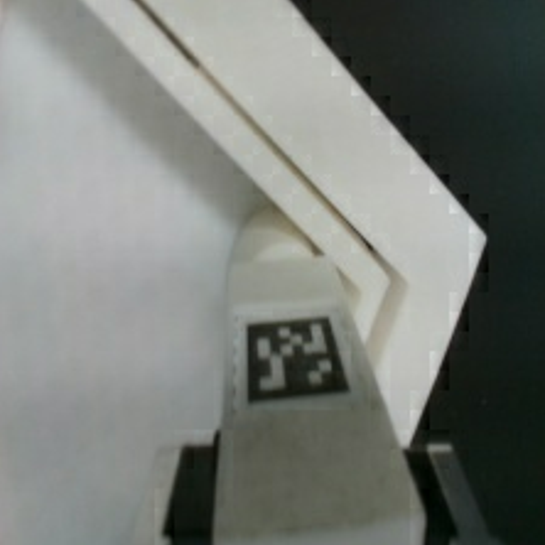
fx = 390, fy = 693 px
From the lens, point [482, 74] is about 14.6 centimetres away.
The depth of point [340, 200] is 11.6 centimetres.
The camera sees point [212, 175] at a depth of 13.6 centimetres.
The direct distance between point [200, 160] and point [482, 74] works out to 10.7 centimetres.
The picture puts point [423, 251] at a depth of 12.2 centimetres.
Looking at point [504, 511] and point [67, 197], the one further back is point [504, 511].
Point [200, 160] appears at a camera distance of 13.5 centimetres.
